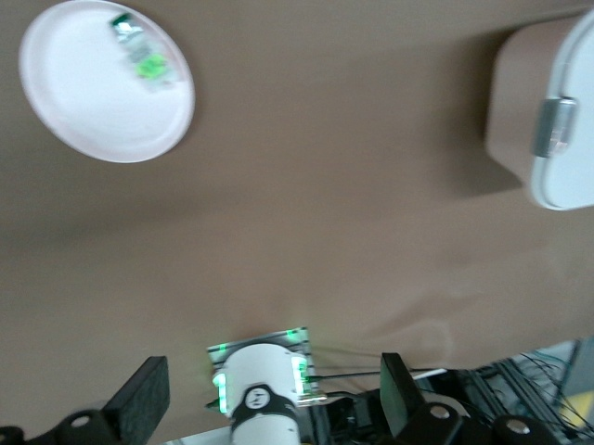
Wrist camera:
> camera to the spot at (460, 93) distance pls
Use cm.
52 centimetres.
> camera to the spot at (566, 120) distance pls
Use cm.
40 centimetres.
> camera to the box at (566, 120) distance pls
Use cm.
40 centimetres.
